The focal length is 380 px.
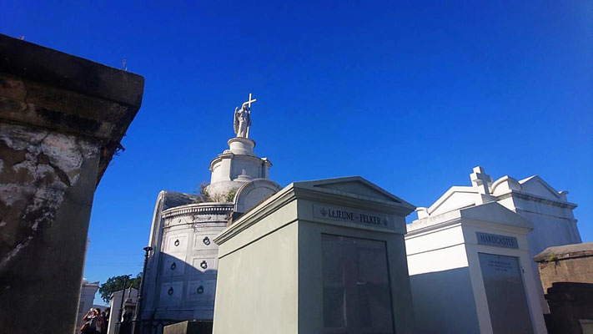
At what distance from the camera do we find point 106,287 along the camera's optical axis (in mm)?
54344

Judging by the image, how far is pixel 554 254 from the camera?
9.64m

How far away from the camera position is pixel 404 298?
18.7ft

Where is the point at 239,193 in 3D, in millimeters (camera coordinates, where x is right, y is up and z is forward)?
(-2642, -1224, 17859)

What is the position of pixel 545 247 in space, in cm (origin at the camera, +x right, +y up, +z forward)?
(780, -252, 1199)

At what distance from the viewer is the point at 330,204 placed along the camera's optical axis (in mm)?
5500

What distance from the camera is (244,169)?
72.9 feet

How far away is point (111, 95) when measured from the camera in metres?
2.08

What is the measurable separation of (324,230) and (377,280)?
1129mm

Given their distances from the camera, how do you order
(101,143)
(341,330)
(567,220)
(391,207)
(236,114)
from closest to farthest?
(101,143) < (341,330) < (391,207) < (567,220) < (236,114)

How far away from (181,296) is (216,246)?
2.45 meters

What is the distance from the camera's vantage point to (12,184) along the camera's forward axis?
1776 millimetres

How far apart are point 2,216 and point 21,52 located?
81 centimetres

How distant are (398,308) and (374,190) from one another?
5.88 ft

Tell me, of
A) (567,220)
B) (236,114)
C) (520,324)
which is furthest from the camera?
(236,114)

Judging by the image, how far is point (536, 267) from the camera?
10734 millimetres

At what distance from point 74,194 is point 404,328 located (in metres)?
4.91

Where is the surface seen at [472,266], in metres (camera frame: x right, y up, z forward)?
(3.17, -1.80, 6.91)

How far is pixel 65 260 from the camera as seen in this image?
1.80 m

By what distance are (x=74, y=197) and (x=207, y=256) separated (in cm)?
1533

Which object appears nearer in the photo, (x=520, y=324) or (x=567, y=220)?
(x=520, y=324)

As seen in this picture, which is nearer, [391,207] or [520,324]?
[391,207]
